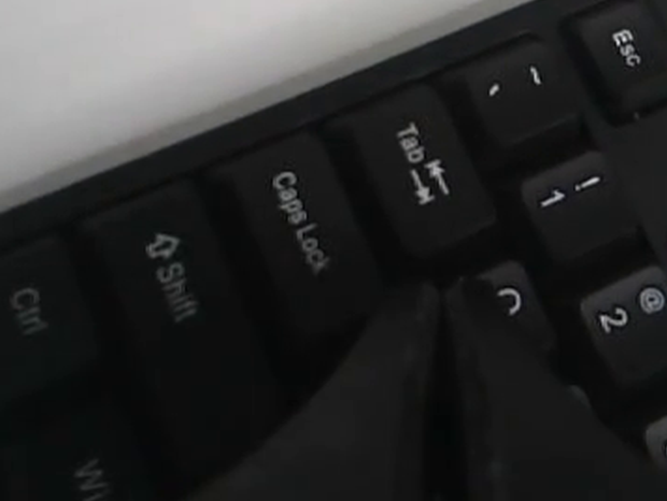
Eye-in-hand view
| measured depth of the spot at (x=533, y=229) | 0.13 m |
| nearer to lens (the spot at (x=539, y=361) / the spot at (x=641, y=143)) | The spot at (x=539, y=361) |
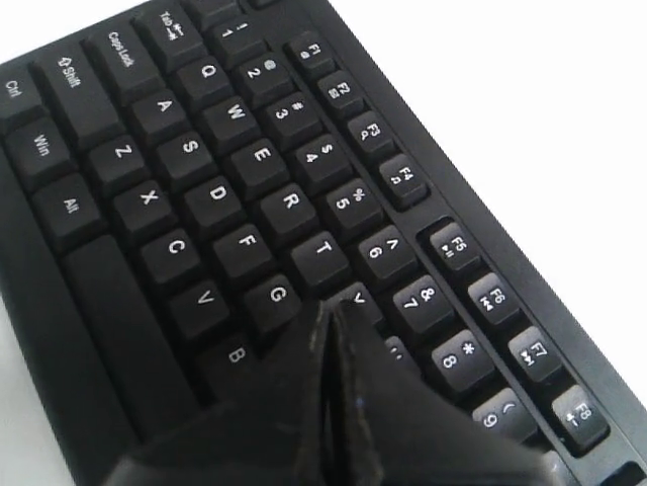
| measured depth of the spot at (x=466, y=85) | 0.20 m |
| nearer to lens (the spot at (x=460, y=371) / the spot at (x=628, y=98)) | The spot at (x=460, y=371) |
